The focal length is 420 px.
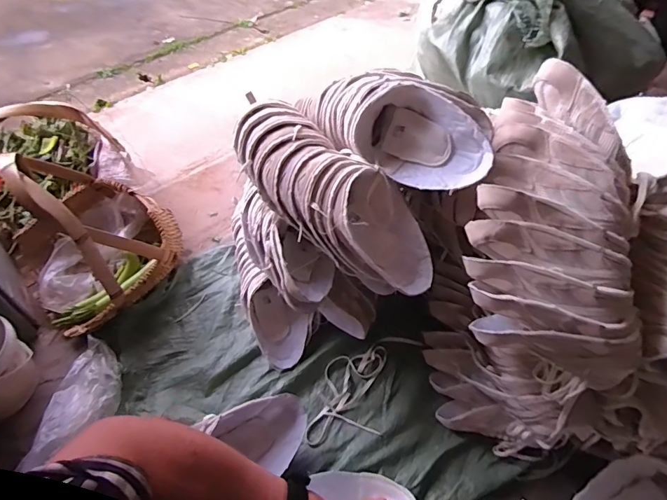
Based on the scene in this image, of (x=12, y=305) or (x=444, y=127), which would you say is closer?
(x=444, y=127)

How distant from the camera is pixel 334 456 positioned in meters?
0.863

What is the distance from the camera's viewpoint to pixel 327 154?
73.2cm

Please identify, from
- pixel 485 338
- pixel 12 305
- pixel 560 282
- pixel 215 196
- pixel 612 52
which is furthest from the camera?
pixel 215 196

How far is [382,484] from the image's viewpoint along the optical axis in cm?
81.1

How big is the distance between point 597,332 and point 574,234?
0.457 ft

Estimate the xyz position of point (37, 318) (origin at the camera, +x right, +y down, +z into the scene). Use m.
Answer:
(-0.805, 0.188, 1.084)

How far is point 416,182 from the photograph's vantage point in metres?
0.731

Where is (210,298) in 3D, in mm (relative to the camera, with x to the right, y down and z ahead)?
(-337, 133, 1124)

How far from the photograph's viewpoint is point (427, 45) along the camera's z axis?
145.6cm

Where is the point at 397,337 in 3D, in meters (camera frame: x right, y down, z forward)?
(0.154, 0.214, 1.041)

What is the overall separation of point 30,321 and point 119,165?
0.507 m

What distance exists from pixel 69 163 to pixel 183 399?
2.658ft

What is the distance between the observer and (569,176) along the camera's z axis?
0.639 m

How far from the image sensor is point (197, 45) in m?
2.561

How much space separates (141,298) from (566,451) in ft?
3.258

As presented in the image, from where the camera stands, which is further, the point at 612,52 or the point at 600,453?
the point at 612,52

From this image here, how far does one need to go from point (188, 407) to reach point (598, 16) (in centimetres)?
136.6

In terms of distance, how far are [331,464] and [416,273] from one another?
0.430 metres

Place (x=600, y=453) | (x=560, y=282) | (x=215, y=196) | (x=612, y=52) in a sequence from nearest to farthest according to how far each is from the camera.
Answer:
(x=560, y=282) < (x=600, y=453) < (x=612, y=52) < (x=215, y=196)

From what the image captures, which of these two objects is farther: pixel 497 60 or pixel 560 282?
pixel 497 60

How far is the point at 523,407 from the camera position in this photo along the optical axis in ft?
2.458

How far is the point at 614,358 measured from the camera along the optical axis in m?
0.636
